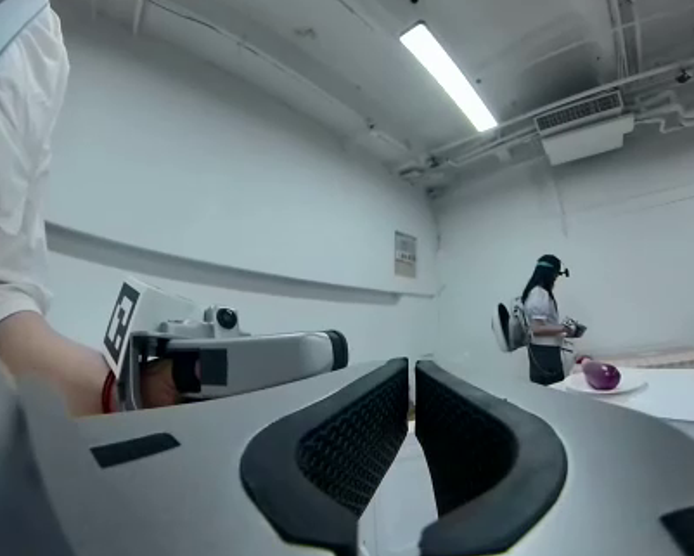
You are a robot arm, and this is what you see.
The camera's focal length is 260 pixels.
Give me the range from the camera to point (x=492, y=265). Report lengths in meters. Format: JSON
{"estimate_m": 2.996}
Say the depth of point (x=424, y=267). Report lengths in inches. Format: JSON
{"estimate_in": 136.0}
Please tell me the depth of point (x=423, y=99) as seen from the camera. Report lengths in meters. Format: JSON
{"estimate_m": 2.257}
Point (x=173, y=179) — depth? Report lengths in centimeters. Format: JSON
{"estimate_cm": 175.2}
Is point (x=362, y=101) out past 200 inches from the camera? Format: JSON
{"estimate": false}
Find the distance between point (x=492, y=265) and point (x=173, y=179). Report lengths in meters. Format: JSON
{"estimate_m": 3.426}
